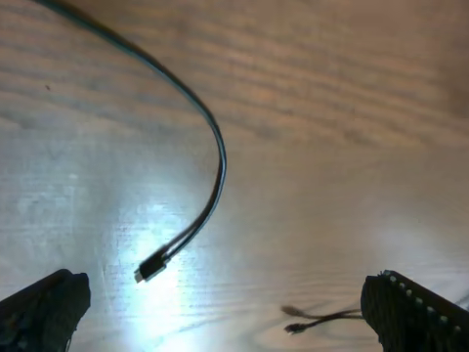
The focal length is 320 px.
L/R of the small plug near [150, 269] w.r.t. gripper:
left
fingertips to the small plug near [150, 269] along approach axis:
13.1 centimetres
